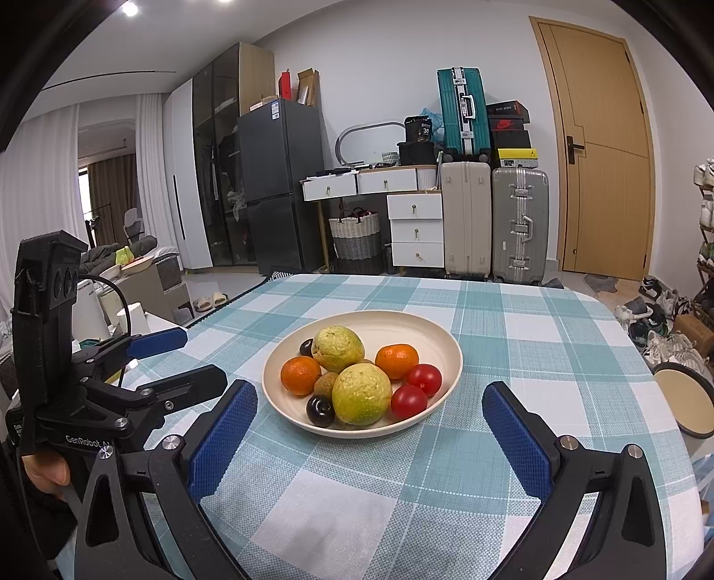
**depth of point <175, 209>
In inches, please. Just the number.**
99.9

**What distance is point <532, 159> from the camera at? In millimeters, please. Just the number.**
1270

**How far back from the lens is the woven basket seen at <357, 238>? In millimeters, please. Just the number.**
1807

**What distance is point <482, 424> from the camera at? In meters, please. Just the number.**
0.198

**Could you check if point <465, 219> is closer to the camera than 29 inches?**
no

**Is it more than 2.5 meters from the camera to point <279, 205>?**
no

